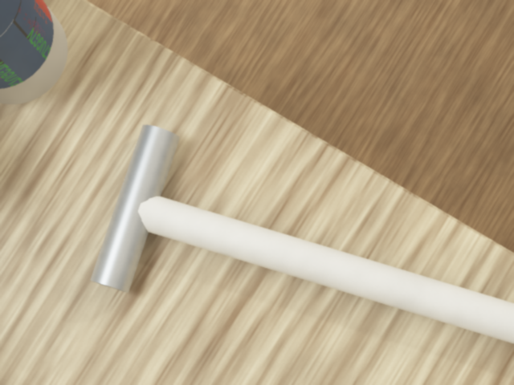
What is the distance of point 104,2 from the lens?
1601 millimetres

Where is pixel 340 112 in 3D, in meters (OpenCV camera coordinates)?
(0.115, -0.110, 1.548)

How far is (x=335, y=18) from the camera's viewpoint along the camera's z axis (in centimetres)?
157.2

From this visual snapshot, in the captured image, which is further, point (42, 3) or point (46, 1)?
point (46, 1)

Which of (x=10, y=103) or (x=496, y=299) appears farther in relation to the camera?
(x=10, y=103)

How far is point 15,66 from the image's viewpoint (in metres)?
0.716

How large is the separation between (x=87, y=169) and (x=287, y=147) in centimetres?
13.9

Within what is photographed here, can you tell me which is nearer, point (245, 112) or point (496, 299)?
point (496, 299)

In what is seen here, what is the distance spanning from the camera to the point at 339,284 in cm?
72.5

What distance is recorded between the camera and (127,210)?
738mm

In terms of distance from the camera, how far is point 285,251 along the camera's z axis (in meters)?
0.727

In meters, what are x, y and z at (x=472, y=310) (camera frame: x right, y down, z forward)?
(0.137, 0.075, 0.712)

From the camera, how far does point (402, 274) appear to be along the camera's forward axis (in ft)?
2.368

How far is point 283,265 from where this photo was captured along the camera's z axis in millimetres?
729

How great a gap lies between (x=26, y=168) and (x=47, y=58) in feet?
0.263

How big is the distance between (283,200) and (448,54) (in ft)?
2.799

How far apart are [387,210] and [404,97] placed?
2.671 ft

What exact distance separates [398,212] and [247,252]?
10.6 cm

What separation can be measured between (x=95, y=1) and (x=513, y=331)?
3.414 ft

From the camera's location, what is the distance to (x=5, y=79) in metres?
0.729

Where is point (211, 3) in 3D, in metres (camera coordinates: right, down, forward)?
(-0.064, -0.268, 1.589)
